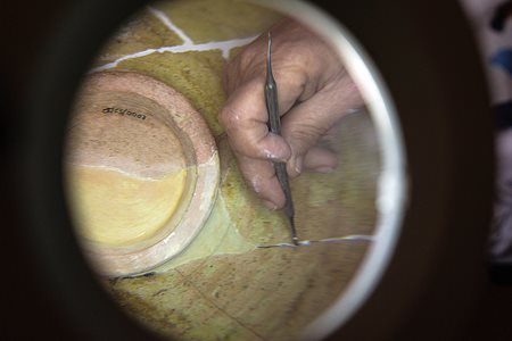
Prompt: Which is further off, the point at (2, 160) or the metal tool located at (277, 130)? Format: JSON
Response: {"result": "metal tool located at (277, 130)"}

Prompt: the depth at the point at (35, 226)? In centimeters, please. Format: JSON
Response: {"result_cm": 37.2}

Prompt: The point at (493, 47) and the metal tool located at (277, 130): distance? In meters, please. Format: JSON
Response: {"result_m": 0.180}

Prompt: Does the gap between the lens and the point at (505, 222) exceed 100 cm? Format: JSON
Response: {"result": false}

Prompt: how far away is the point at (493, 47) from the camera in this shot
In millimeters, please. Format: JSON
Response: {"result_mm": 573}

